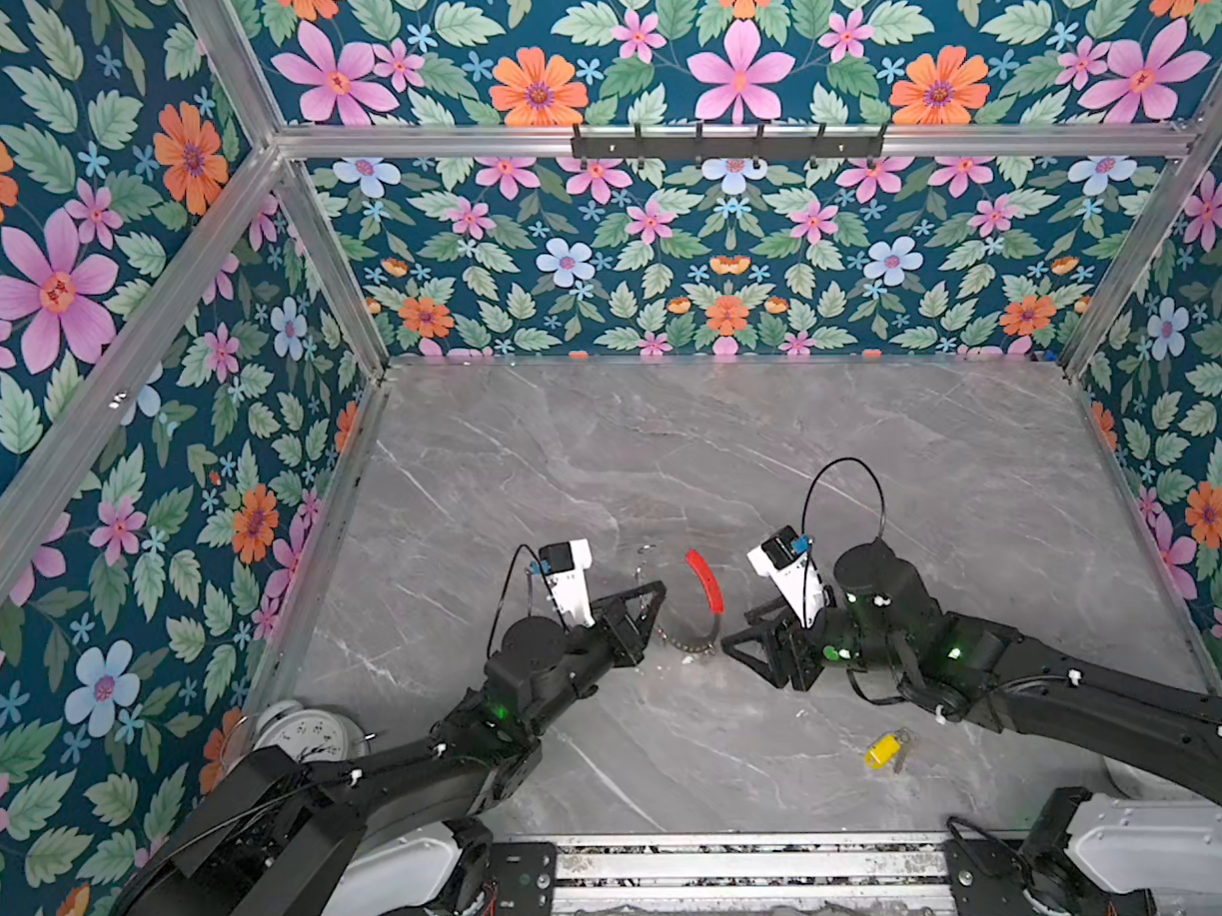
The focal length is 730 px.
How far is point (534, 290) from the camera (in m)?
1.159
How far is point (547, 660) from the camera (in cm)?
64.1
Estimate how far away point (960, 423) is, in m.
1.155
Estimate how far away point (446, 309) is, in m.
1.182
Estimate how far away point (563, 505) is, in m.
1.060
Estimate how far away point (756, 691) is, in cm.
88.5
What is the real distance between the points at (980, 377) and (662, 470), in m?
0.559
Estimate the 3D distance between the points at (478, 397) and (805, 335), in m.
0.552
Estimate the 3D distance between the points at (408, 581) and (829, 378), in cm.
71.5
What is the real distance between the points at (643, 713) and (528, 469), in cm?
40.1
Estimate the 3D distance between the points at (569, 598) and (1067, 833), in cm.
50.5
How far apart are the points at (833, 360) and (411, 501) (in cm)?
71.7
